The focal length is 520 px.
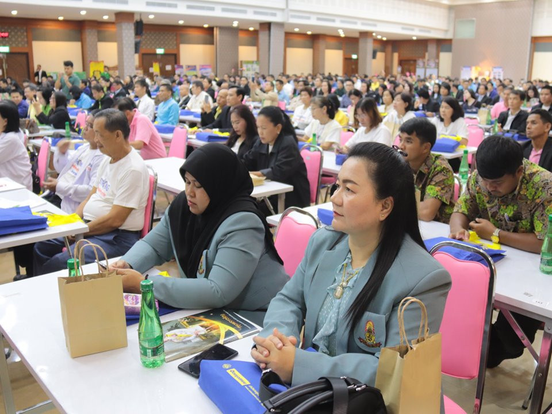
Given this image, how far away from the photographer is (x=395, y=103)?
23.3ft

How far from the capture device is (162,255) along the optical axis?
7.55 ft

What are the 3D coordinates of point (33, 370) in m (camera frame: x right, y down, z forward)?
(-0.72, 0.48, 1.54)

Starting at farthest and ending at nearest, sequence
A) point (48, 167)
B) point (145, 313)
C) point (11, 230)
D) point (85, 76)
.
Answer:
point (85, 76) → point (48, 167) → point (11, 230) → point (145, 313)

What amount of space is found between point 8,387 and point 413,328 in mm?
1799

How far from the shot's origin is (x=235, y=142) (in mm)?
5219

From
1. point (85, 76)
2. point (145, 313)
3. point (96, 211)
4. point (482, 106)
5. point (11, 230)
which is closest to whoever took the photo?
point (145, 313)

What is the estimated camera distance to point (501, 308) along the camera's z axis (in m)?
2.10

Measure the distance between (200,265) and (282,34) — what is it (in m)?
20.8

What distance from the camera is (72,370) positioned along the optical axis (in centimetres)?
153

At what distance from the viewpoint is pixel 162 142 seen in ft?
18.8

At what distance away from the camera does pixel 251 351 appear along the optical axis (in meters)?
1.48

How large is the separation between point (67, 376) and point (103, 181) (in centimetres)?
201

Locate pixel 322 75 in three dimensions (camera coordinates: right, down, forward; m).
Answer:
(1.95, -5.48, 21.66)

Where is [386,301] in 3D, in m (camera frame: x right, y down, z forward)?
(0.31, 0.26, 1.46)

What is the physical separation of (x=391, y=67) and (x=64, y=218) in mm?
32013

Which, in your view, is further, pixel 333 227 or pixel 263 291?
pixel 263 291

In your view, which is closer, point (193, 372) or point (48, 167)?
point (193, 372)

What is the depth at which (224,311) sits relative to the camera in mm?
1937

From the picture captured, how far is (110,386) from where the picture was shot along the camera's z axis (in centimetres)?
145

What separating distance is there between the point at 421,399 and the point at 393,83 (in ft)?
50.7

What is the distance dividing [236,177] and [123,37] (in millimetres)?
17625

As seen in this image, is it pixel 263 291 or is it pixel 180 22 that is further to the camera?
pixel 180 22
